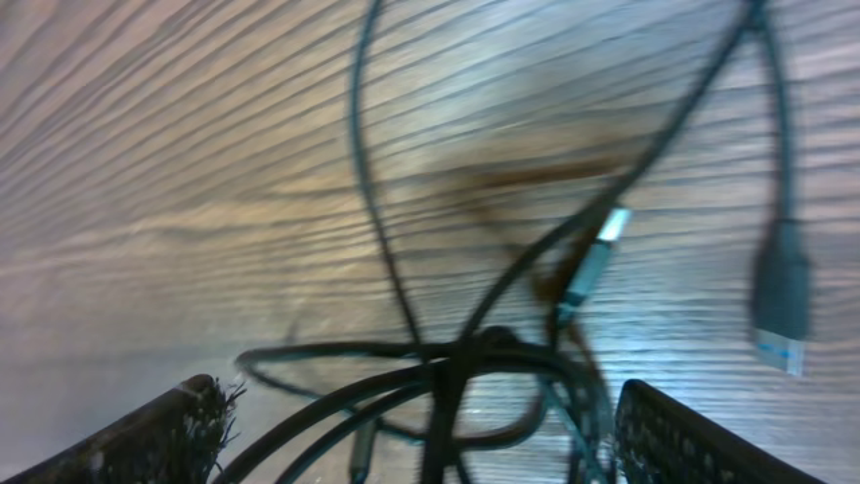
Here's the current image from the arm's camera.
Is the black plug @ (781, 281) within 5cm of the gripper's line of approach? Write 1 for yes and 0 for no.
0
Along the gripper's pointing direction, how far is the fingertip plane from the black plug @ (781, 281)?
Looks like 50mm.
